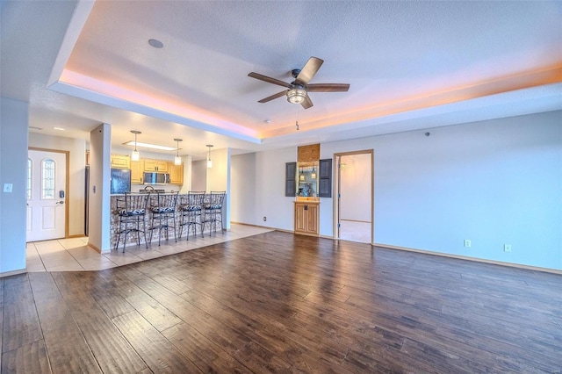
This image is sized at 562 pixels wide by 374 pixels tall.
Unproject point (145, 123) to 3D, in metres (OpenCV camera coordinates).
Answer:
(-2.61, -1.23, 4.38)

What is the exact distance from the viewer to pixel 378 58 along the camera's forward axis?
2797 mm

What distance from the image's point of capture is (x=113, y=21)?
7.15 ft

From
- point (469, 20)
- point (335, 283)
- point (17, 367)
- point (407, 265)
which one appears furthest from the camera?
point (407, 265)

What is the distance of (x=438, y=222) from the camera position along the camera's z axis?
4648mm

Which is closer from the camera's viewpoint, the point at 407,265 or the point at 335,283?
the point at 335,283

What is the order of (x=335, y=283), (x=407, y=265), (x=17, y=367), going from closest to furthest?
(x=17, y=367)
(x=335, y=283)
(x=407, y=265)

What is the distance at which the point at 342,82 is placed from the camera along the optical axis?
11.3 feet

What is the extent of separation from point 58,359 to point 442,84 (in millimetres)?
5361

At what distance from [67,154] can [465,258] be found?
9.20 m

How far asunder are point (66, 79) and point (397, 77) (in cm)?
460

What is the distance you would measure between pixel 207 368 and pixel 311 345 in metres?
0.82

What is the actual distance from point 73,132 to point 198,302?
17.0 ft

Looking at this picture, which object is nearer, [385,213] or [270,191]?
[385,213]

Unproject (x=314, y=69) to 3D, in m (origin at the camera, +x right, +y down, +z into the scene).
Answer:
(0.39, -1.34, 2.59)

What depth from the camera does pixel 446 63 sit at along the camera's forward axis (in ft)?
9.62

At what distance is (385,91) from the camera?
12.3ft

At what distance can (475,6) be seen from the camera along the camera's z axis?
2014 mm

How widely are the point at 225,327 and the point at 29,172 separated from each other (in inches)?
238

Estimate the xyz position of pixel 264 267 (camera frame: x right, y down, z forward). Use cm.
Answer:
(-27, 133, 376)

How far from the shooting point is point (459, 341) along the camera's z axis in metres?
1.97

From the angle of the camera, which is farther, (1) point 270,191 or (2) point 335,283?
(1) point 270,191

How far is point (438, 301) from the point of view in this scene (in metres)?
2.67
